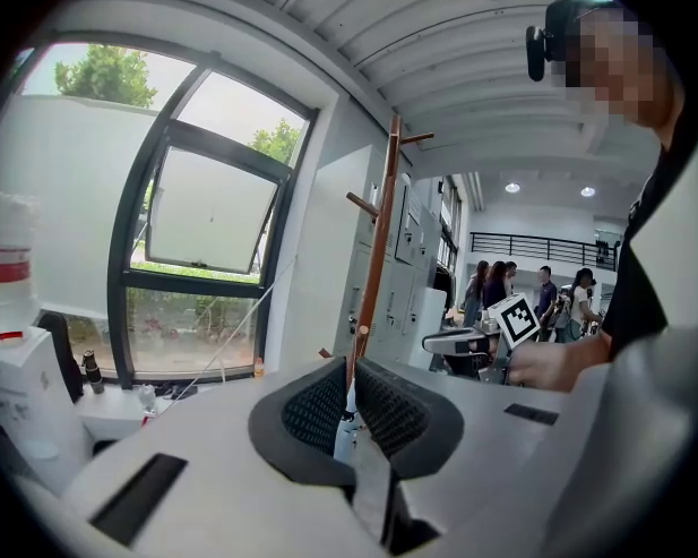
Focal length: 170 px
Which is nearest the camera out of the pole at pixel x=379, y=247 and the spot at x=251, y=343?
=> the pole at pixel x=379, y=247
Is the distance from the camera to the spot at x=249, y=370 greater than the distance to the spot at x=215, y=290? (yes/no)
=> yes
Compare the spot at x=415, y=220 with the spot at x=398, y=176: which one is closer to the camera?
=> the spot at x=398, y=176
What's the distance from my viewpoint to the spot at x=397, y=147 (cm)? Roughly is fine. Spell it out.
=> thirty-six centimetres
